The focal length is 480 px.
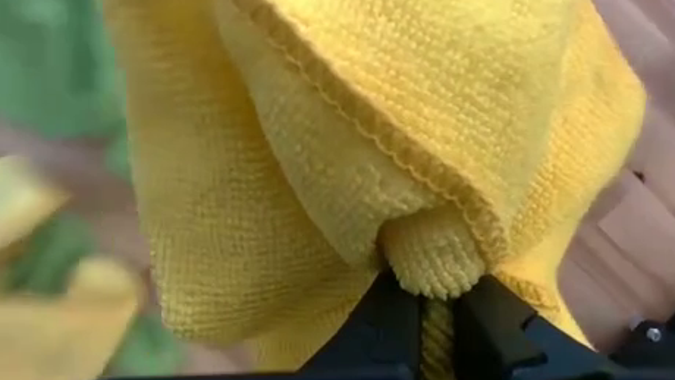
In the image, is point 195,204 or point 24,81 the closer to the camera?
point 195,204

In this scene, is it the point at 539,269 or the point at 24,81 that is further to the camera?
the point at 24,81

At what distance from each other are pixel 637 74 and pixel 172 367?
398 millimetres

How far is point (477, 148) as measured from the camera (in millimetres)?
85

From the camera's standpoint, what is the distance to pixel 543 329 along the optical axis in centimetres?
6.7

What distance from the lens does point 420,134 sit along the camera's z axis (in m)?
0.08

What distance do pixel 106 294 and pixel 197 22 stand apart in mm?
277

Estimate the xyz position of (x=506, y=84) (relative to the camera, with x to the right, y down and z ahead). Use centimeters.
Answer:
(3.2, -2.0, 8.7)

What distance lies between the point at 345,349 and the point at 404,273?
0.03 m

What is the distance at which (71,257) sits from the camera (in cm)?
35.1

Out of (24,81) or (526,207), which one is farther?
(24,81)

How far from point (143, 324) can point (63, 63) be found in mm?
198

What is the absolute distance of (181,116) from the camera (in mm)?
108

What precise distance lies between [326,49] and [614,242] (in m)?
0.33

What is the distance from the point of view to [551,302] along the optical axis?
9.6 centimetres

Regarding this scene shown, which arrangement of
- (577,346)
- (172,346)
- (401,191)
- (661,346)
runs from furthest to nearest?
(172,346) → (661,346) → (401,191) → (577,346)

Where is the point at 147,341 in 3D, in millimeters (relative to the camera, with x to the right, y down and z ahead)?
(-129, 104, 343)

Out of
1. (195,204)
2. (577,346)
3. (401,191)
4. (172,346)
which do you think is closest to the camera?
(577,346)

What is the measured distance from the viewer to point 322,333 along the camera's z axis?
11.7 cm

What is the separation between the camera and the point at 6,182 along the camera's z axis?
12.69 inches

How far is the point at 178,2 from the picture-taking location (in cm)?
9.6

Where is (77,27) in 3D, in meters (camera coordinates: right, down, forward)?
(-0.178, -0.112, 0.351)

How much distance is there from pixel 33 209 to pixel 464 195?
0.31 m
